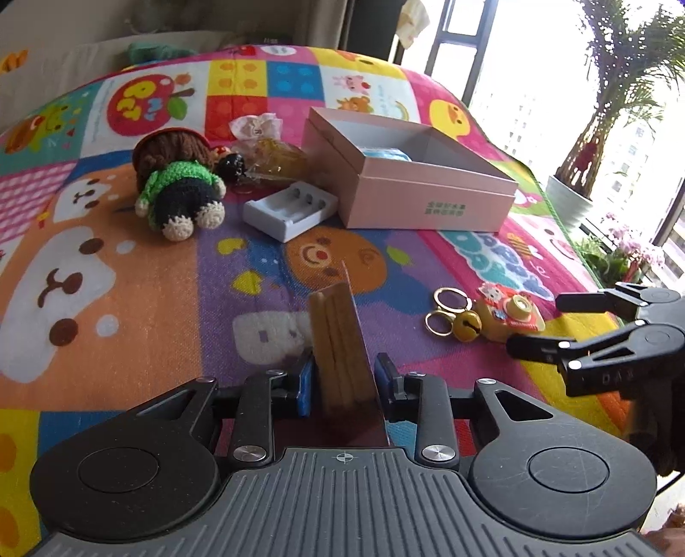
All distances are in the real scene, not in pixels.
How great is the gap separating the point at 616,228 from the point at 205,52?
73.38 inches

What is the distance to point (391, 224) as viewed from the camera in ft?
0.96

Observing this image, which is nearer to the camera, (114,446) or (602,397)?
(114,446)

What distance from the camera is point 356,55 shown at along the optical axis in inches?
22.71

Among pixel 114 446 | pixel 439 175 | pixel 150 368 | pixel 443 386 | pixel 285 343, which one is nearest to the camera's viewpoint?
pixel 114 446

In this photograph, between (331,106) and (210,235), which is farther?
(331,106)

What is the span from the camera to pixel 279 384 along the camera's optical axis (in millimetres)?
100

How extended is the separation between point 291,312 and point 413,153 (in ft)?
1.22

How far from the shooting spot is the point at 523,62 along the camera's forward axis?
180.0 centimetres

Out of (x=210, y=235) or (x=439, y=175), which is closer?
(x=210, y=235)

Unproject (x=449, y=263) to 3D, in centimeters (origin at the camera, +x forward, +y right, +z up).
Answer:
(27.7, 9.5, 1.7)

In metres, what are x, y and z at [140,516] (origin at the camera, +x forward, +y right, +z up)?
(0.036, -0.036, -0.041)

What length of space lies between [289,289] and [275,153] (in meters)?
0.16

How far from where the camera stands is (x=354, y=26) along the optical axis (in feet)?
2.74

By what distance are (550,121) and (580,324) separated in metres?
2.39

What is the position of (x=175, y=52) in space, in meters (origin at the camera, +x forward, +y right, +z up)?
(0.702, -0.522, 0.715)

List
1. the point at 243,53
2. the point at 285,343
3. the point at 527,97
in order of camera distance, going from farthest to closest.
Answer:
the point at 527,97 → the point at 243,53 → the point at 285,343

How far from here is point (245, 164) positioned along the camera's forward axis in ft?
1.01

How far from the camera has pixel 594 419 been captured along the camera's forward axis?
165 millimetres

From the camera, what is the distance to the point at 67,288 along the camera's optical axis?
161 millimetres

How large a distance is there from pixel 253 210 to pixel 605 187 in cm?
206.6

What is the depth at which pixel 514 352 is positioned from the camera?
0.20m

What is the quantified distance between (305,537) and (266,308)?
162 millimetres
